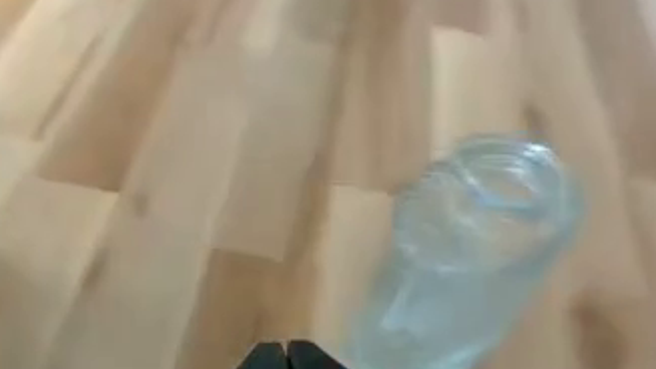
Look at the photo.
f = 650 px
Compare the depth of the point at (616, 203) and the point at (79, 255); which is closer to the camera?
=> the point at (79, 255)
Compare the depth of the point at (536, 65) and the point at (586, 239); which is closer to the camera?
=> the point at (586, 239)
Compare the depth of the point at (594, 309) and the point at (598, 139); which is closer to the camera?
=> the point at (594, 309)
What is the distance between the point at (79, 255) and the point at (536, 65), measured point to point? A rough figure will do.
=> Looks like 27 centimeters.
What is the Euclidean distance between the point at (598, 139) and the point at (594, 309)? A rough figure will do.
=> Straight line: 11 centimeters.
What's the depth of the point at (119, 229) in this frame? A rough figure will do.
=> Close to 26 centimeters.
